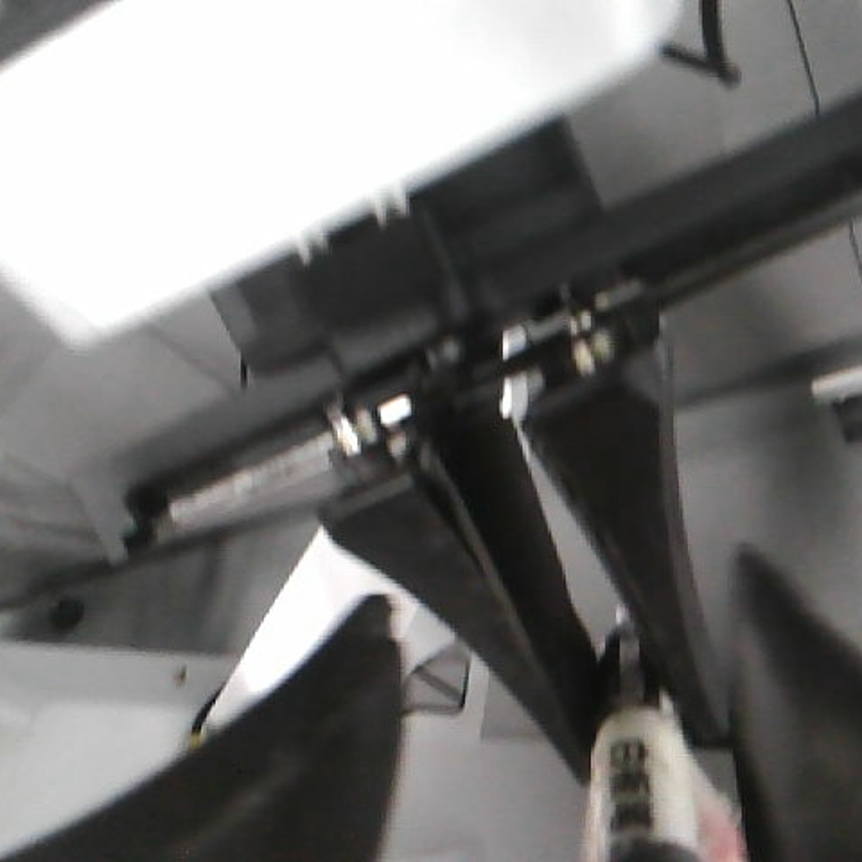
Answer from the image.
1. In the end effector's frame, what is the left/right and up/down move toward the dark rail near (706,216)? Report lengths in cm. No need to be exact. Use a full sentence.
To line the gripper up with the dark rail near (706,216) in its own frame, it should move 2 cm to the right and 5 cm up.
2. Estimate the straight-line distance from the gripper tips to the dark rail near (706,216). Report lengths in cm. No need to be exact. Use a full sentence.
The straight-line distance between the gripper tips and the dark rail near (706,216) is 7 cm.
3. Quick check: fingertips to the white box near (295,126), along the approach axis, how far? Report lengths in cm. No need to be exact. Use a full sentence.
The axial distance from the jaws to the white box near (295,126) is 1 cm.
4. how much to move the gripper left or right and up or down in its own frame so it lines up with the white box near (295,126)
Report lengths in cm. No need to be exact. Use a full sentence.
The alignment correction needed for the white box near (295,126) in the gripper's frame is 3 cm to the left and 7 cm up.
